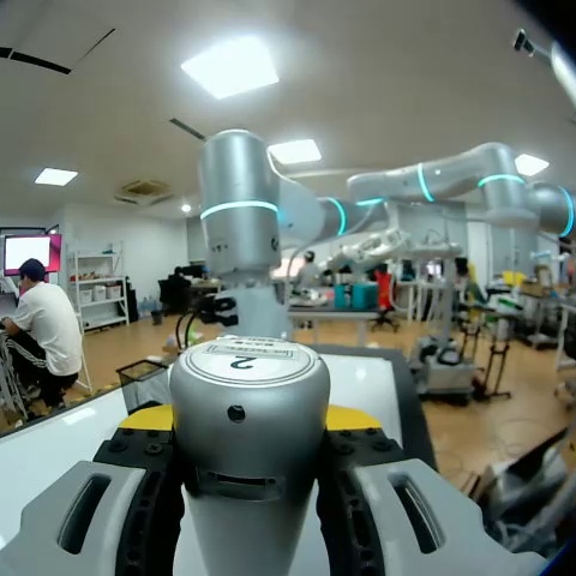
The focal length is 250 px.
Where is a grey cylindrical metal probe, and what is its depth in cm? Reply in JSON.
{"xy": [233, 485], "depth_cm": 6.5}
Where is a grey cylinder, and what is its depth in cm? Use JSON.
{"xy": [239, 179], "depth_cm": 27.6}
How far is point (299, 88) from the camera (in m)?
1.659
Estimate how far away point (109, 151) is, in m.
2.430
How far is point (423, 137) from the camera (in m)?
2.118
